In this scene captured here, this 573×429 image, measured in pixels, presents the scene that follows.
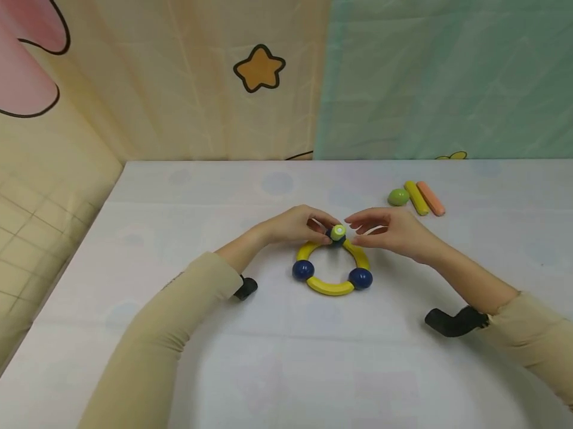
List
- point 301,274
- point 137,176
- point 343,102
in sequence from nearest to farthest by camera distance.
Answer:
point 301,274, point 343,102, point 137,176

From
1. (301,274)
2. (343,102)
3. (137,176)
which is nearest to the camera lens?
(301,274)

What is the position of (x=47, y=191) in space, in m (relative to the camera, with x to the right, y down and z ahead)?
(-0.421, -0.044, 0.467)

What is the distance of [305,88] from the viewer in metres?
0.500

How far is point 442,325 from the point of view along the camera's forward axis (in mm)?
363

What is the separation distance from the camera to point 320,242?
17.85 inches

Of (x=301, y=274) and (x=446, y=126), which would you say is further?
(x=446, y=126)

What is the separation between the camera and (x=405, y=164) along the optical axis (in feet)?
2.026

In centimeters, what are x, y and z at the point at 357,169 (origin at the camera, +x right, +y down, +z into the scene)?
(15.1, -10.8, 60.6)

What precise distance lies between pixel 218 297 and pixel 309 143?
40.8cm

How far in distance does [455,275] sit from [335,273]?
0.542 ft

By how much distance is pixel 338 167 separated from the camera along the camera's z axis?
2.010 feet

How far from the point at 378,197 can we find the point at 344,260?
0.162 meters

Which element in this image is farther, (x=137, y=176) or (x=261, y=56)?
(x=137, y=176)

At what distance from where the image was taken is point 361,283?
42.4cm

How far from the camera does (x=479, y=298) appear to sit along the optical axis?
1.051 ft

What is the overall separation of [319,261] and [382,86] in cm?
34.3

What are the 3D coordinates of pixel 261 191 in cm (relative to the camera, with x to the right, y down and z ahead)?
(-5.2, -5.3, 56.8)

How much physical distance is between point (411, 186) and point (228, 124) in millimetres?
387

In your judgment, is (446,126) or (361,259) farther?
(446,126)

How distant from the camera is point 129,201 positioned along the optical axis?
556mm

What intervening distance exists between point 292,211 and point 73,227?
0.433m

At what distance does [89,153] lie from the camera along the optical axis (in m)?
0.532
